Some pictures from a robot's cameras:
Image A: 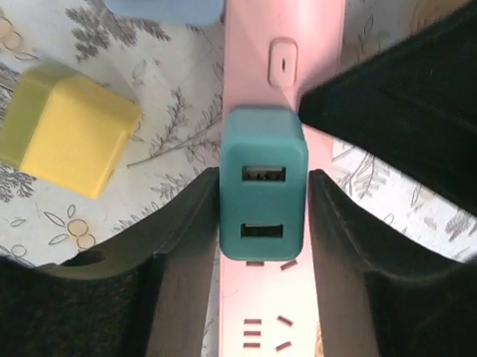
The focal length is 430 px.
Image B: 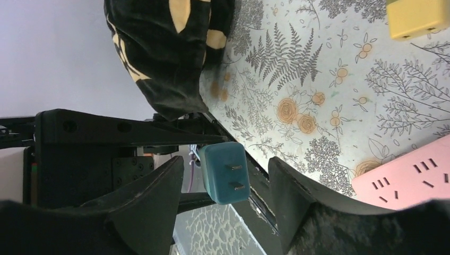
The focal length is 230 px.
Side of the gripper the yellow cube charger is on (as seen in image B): right
